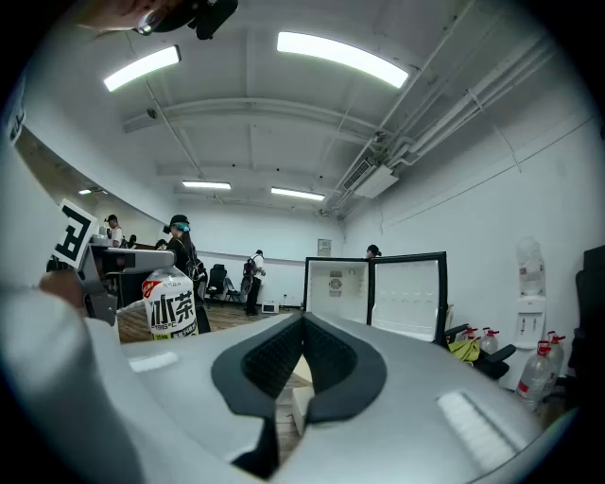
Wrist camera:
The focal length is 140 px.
Checking: how far is point column 259, row 180 from my camera right now?
140.2 inches.
Which sits in front relative to the camera, point column 272, row 342 or point column 322, row 268?
Point column 272, row 342.
Is it the case that point column 203, row 227 is closer to the camera than point column 355, row 295? Answer yes or no.
No.
I need to know if point column 377, row 233 is closer than 300 inches to the camera. Answer yes or no.
Yes.
What's the z-distance of point column 388, row 275 from the camera?
28.2 inches.
